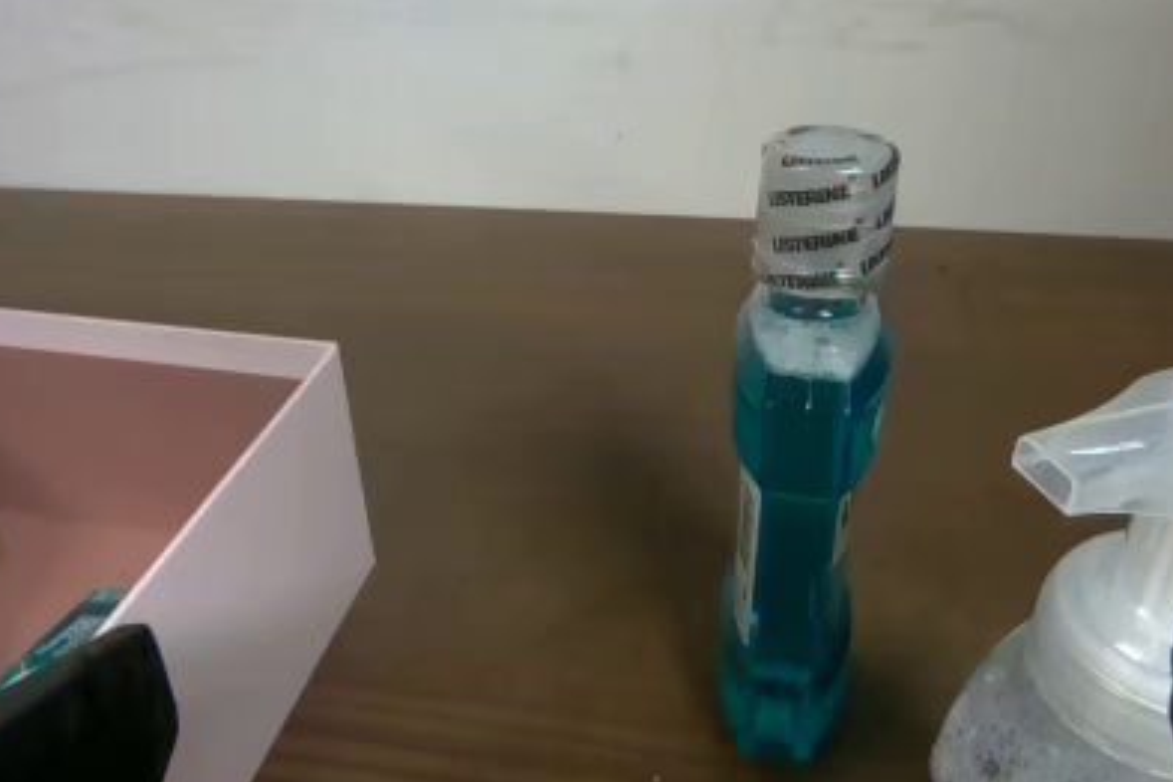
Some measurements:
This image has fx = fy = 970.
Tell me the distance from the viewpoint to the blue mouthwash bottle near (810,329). Approximately 22 centimeters
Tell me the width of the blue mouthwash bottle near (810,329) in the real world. Approximately 3 centimeters
